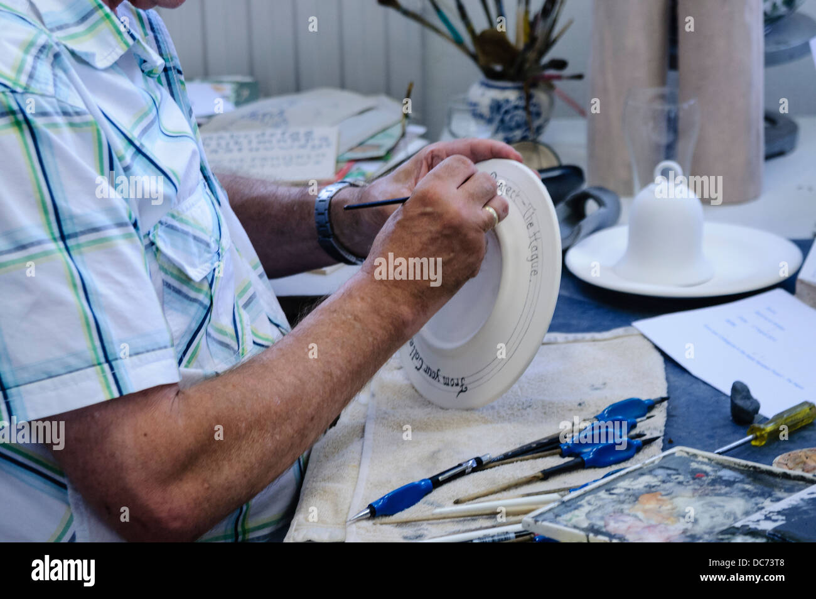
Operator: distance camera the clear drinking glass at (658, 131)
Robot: 139.0 cm
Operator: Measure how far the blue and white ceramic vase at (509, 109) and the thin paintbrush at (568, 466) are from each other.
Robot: 71.4 cm
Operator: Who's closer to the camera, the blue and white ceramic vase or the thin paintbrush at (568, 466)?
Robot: the thin paintbrush
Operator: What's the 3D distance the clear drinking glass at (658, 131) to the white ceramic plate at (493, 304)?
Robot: 47.4 cm
